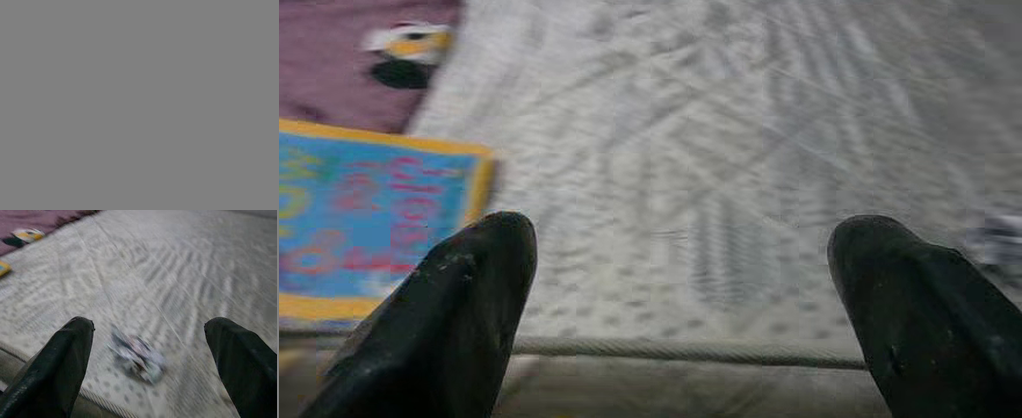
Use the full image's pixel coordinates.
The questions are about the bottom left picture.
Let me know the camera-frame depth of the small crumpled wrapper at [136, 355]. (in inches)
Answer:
10.7 in
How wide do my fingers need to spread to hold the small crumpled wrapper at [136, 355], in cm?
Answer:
6.2 cm
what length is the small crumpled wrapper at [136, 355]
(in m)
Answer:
0.103 m
